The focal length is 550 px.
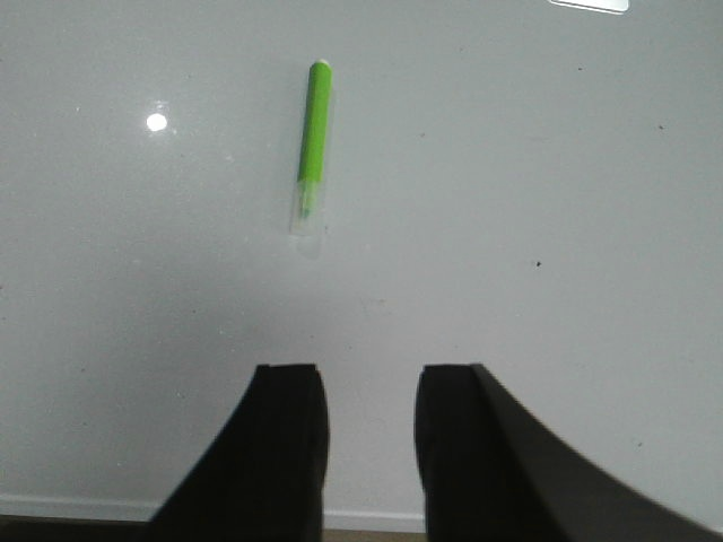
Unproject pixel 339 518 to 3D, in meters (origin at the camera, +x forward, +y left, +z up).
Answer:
(0.319, 0.011, -0.149)

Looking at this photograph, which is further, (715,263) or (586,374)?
(715,263)

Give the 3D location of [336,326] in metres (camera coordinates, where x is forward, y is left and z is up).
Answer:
(0.354, 0.014, -0.044)

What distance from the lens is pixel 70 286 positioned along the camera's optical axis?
0.340 metres

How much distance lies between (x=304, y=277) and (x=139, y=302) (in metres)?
0.102

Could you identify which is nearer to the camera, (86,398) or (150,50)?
(86,398)

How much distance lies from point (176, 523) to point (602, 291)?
1.211 ft

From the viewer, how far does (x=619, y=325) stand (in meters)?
0.380

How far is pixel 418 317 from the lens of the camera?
363mm

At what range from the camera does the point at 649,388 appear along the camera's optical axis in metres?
0.369

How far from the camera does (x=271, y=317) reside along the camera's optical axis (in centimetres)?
35.0

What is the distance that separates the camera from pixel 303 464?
0.264 feet

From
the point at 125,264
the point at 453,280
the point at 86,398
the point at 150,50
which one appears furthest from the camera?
the point at 150,50

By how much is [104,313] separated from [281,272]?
0.356ft

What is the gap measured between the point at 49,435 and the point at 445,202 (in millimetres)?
283

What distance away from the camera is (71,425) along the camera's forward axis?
0.317 meters

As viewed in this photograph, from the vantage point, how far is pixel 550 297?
1.246ft

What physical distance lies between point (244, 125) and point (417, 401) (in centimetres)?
32.1

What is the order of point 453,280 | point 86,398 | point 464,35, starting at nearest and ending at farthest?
1. point 86,398
2. point 453,280
3. point 464,35

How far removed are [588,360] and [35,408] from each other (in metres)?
0.338

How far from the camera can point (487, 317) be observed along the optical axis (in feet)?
1.212

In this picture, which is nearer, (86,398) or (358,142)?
(86,398)

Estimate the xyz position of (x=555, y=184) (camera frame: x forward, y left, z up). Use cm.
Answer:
(40.8, -14.4, 5.4)
